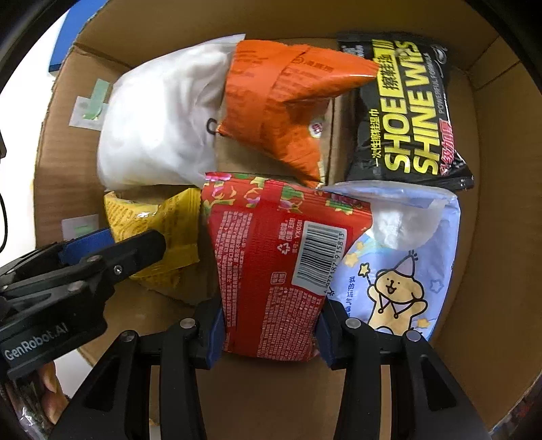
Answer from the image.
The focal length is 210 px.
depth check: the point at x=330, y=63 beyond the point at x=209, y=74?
No.
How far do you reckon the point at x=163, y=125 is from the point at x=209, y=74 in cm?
My estimate is 4.7 cm.
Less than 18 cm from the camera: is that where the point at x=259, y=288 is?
Yes.
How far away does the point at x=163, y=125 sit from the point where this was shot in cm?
9.7 cm, roughly.
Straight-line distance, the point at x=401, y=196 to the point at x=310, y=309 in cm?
~6.4 cm
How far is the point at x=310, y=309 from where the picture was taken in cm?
The depth is 8.7 cm.
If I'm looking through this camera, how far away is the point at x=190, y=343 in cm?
6.7 cm from the camera.
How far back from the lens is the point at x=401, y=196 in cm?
Looks like 7.5 cm.
